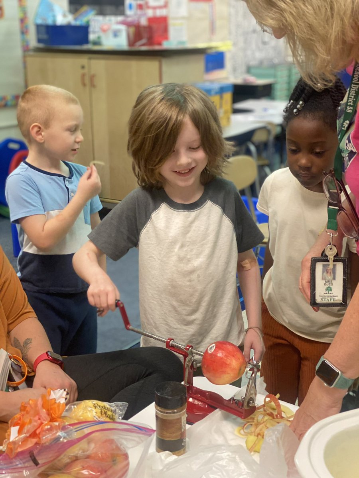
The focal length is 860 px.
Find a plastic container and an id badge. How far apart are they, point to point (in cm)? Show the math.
Plastic container: at (170, 417), depth ≈ 140.0 cm
Id badge: at (328, 282), depth ≈ 161.2 cm
Offset across the image ≈ 36.3 cm
Depth offset = 161.2 - 140.0 = 21.2 cm
Straight-line distance = sqrt(offset across the image^2 + depth offset^2) = sqrt(36.3^2 + 21.2^2) = 42.0 cm
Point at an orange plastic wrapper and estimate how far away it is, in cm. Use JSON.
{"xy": [35, 422], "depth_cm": 136.9}
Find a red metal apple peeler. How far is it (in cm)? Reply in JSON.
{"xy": [198, 394], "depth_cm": 154.6}
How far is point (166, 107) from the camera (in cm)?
160.8
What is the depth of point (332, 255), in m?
1.598
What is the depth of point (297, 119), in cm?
174.3
